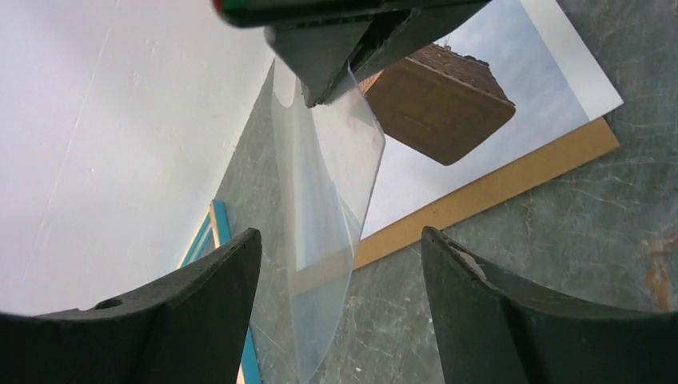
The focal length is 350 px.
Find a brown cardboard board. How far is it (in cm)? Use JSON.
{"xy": [589, 142], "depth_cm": 18.4}
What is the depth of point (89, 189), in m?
0.580
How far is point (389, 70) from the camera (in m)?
0.336
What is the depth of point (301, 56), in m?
0.084
